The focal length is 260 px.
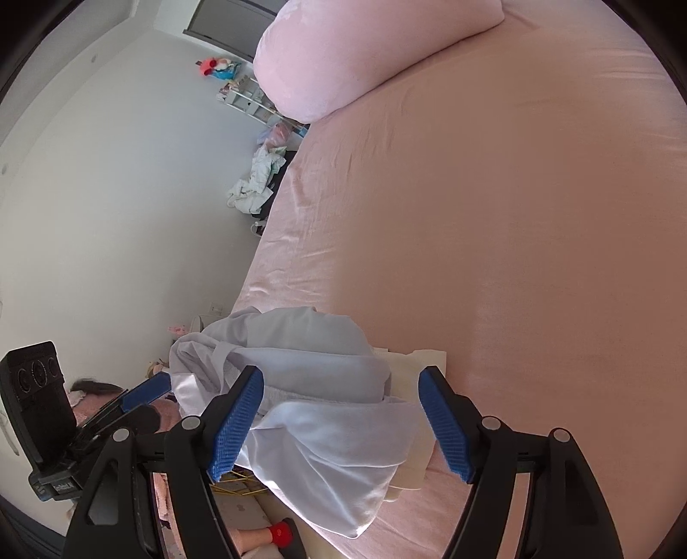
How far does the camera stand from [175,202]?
1480mm

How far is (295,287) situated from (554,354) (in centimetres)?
41.0

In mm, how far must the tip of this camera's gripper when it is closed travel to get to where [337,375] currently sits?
24

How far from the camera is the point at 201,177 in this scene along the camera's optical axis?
1590mm

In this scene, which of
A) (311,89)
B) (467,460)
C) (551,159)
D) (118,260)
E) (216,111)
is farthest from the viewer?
(216,111)

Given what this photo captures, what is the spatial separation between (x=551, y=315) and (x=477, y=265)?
87 millimetres

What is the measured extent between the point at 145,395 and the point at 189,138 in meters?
2.128

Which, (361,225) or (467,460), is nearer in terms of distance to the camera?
(467,460)

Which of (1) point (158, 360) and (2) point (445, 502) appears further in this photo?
(1) point (158, 360)

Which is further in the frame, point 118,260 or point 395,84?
point 118,260

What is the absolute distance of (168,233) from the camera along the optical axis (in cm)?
145.9

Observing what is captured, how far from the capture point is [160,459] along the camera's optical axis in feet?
0.201

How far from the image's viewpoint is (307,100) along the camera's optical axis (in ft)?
2.009

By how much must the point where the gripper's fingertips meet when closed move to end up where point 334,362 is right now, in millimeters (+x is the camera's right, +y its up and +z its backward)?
(-7, -1, -23)

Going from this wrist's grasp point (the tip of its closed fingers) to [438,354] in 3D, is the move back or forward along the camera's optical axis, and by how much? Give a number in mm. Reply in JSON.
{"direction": "forward", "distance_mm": 88}

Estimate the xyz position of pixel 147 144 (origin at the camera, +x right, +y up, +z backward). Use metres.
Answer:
(-1.448, 1.137, -1.287)

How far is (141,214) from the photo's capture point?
1324 mm

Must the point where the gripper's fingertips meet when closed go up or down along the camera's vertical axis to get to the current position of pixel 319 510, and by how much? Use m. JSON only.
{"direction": "down", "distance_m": 0.100}

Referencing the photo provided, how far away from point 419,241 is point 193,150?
6.691 feet

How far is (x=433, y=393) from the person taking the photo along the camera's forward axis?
10.6 cm

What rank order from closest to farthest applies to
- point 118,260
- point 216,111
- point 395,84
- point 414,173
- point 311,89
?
point 414,173 → point 395,84 → point 311,89 → point 118,260 → point 216,111

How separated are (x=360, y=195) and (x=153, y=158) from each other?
1876 mm

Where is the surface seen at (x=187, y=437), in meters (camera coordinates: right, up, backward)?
(-0.052, -0.046, -0.068)

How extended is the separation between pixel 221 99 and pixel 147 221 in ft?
4.100

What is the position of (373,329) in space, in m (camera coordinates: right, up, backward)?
(0.034, -0.034, -0.296)

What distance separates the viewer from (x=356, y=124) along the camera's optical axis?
0.554 meters

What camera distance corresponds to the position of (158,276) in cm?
141.1
